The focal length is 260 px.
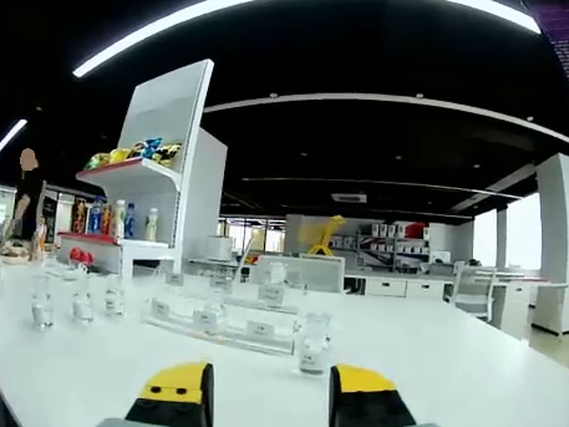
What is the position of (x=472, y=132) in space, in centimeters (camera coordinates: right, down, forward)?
(262.1, -120.3, 286.6)

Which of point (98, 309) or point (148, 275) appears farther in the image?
point (148, 275)

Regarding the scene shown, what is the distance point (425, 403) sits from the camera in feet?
0.746

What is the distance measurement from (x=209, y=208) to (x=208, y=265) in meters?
1.173

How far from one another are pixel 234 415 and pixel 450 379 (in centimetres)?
32.2

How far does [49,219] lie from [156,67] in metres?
6.775

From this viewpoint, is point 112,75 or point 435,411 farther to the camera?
point 112,75

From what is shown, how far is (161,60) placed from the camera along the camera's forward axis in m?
2.351

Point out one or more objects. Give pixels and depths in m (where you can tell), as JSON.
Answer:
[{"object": "small clear bottle", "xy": [313, 346]}, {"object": "white display shelf", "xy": [153, 177], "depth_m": 1.194}, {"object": "table", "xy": [488, 364]}]

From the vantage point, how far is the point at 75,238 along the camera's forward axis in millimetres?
1031

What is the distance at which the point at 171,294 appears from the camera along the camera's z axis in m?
0.505

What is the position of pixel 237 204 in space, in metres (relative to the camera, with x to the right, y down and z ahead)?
(-1.056, -0.203, 5.844)

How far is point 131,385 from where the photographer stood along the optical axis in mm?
223

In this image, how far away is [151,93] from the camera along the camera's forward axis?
1.550 metres

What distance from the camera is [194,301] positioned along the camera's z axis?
481mm

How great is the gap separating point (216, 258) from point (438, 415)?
2.878 m

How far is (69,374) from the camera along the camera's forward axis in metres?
0.192

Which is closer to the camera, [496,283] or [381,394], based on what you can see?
[381,394]
